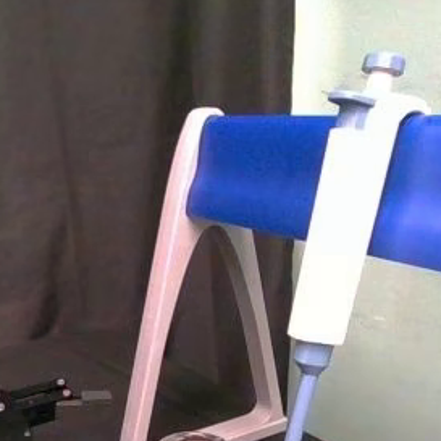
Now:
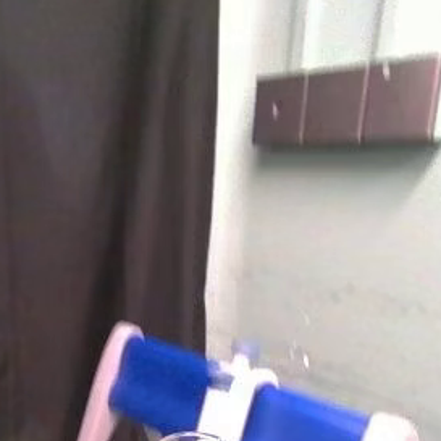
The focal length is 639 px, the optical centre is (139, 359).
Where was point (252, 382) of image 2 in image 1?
[396, 111]
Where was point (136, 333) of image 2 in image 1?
[215, 114]
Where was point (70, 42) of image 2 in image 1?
out of view
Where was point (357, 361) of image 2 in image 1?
out of view
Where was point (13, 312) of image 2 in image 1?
[65, 156]
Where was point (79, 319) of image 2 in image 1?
[143, 160]
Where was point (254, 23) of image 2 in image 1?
out of view
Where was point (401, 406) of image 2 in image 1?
out of view
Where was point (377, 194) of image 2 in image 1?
out of view
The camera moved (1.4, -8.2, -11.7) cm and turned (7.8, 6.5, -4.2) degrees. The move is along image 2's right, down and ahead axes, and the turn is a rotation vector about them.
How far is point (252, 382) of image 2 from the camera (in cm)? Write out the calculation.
Match in image 1: (396, 111)
Lens distortion: small
Corrected for the turn = (396, 111) rotated by (-7.8, -6.5, 4.2) degrees = (320, 229)
Parallax in y = 229 − 382 = -153 px
Pixels from centre = 229 − 359 = -130 px
Depth = (focal length × move down − pixels from centre × move ahead) / parallax = (639 × (-8.2) − (-130) × (-11.7)) / (-153) = (-5239.8 − 1521) / (-153) = -6760.8 / (-153) = 44.2 cm
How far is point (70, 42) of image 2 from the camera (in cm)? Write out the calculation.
Match in image 1: out of view, so can't triangulate
Estimated depth ≈ 80.6 cm
